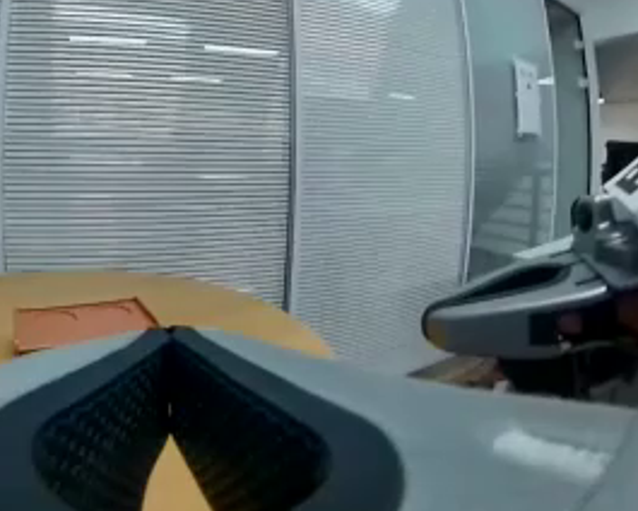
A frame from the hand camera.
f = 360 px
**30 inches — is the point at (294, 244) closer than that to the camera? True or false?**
false

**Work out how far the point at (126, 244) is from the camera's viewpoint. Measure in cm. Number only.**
112.7

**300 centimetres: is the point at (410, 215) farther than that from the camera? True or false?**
false

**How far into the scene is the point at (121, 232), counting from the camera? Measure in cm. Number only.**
110.7

